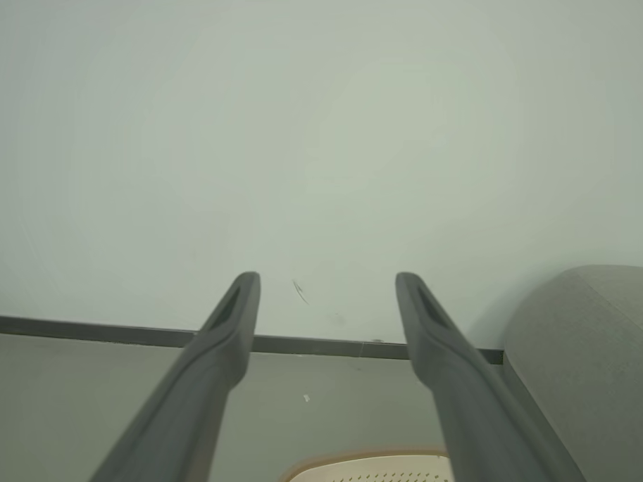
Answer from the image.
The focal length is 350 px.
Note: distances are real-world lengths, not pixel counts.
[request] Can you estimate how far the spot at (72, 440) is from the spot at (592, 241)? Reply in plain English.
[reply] The vector from the spot at (592, 241) to the spot at (72, 440) has a length of 93.5 cm.
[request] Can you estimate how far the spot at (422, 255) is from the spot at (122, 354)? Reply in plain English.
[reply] The vector from the spot at (122, 354) to the spot at (422, 255) has a length of 59.4 cm.
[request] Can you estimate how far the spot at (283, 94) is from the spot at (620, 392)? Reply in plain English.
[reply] The vector from the spot at (620, 392) to the spot at (283, 94) has a length of 61.6 cm.
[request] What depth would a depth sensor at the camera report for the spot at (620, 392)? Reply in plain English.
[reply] The camera sees the spot at (620, 392) at a depth of 43.7 cm.
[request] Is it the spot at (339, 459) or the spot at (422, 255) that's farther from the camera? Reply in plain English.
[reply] Out of the spot at (339, 459) and the spot at (422, 255), the one further from the camera is the spot at (422, 255).
